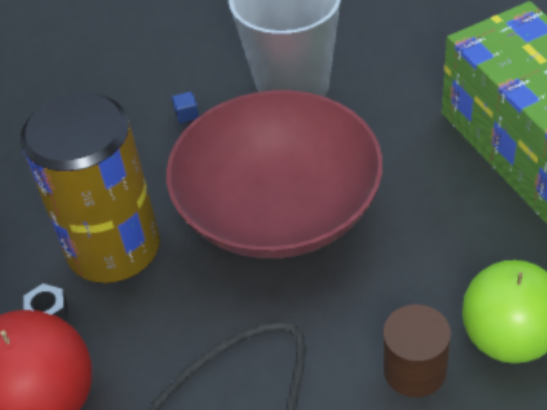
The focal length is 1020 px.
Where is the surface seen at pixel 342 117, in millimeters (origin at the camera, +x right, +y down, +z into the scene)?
(50, -63, 739)

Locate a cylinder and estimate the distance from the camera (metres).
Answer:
[416, 350], 0.600 metres

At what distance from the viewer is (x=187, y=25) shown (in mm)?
878

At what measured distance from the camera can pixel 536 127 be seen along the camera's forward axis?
66.5 cm

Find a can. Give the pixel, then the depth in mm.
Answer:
(93, 185), 628 mm

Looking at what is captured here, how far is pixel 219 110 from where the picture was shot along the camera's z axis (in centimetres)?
74.6

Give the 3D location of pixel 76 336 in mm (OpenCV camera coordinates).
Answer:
(-118, 79, 617)

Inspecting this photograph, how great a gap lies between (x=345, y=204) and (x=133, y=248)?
15.2cm

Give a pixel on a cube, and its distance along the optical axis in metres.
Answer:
(185, 107), 0.790 metres

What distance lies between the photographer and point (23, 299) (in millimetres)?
686

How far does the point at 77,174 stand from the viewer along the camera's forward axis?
61.8cm

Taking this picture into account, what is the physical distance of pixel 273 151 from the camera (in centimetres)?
76.2

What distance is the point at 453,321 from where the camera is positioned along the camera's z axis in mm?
662

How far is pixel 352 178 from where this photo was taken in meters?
0.73
